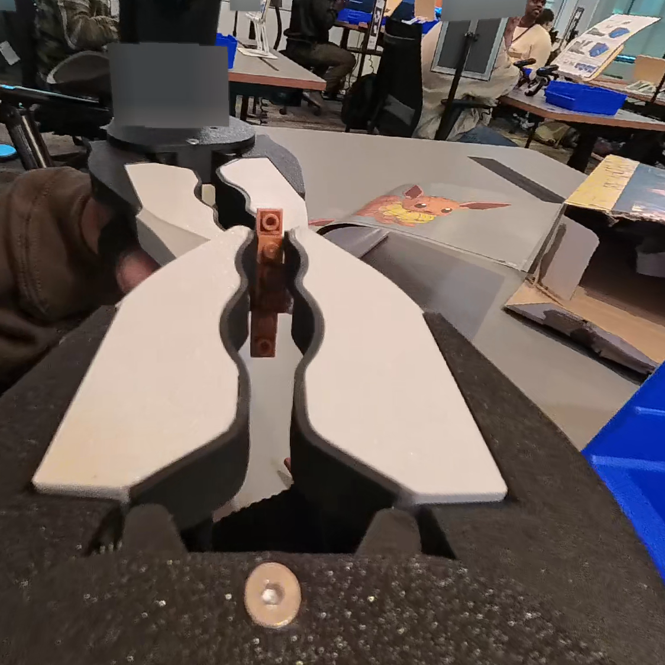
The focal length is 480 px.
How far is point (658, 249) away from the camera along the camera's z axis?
0.505 metres

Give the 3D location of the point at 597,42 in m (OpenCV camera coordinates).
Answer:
(1.411, -1.604, 2.579)

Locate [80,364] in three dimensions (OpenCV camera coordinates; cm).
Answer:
(-4.4, 0.5, 7.9)

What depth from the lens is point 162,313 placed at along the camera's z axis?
9.1 cm

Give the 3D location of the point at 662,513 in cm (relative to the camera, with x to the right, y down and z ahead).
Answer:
(13.5, 7.2, 23.6)

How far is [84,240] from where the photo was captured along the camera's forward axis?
251 millimetres

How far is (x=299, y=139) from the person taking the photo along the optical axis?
2.253 feet

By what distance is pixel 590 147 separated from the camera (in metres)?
2.437

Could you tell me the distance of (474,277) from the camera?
0.438 metres

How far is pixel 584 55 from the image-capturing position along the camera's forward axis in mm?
2597

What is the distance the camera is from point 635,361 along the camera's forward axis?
1.173ft

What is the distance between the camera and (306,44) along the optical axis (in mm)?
3739

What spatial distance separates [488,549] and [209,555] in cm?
3.4

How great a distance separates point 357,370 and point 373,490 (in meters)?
0.021
